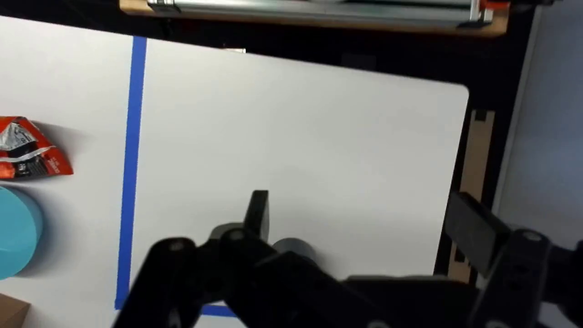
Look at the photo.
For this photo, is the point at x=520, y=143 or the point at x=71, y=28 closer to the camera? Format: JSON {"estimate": "point at x=71, y=28"}
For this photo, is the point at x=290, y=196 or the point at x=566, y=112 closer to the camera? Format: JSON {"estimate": "point at x=290, y=196"}
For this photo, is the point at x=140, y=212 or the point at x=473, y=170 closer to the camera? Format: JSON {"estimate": "point at x=140, y=212"}
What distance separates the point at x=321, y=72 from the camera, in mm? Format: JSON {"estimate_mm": 613}
